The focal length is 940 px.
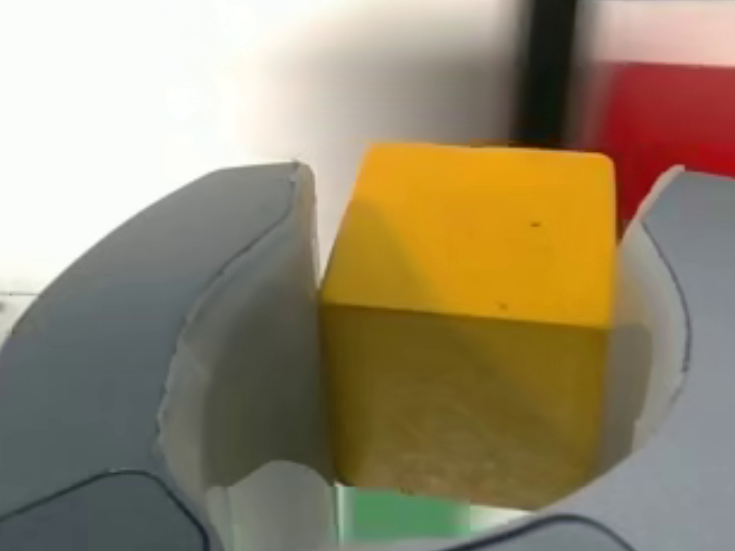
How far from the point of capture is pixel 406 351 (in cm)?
11.7

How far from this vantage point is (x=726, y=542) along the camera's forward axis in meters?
0.063

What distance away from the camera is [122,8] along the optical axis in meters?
0.222

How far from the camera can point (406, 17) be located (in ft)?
0.724

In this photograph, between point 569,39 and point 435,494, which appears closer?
point 435,494

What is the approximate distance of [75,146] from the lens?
0.247 m

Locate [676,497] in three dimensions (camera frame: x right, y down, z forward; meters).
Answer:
(0.021, 0.015, 0.066)

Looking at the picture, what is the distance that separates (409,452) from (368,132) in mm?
130

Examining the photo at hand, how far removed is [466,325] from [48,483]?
0.056 m

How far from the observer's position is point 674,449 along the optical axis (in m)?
0.069

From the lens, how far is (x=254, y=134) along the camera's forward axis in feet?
0.794

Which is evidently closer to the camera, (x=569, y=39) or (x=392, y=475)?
(x=392, y=475)

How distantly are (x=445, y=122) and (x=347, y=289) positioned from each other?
12.8 centimetres

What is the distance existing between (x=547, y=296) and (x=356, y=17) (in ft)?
0.415

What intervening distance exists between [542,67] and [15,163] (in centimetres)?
14.3

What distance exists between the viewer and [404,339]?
0.117 meters

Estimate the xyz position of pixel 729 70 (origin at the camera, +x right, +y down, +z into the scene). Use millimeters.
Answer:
(84, -48, 222)

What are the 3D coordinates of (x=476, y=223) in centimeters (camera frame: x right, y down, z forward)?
(1.4, -0.7, 12.5)

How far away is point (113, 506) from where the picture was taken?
72mm
